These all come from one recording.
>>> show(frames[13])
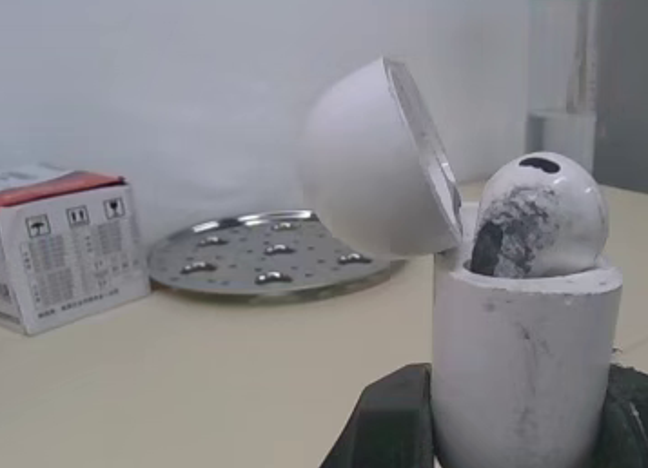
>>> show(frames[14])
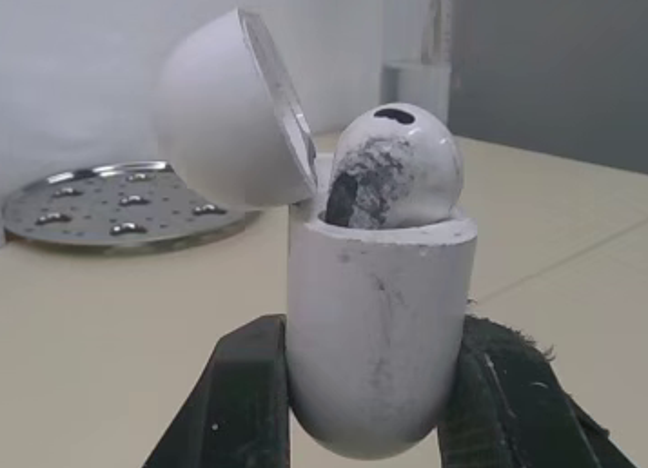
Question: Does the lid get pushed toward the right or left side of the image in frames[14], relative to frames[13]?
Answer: left

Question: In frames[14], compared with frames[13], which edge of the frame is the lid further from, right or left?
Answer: right

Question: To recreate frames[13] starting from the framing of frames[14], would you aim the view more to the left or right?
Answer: left

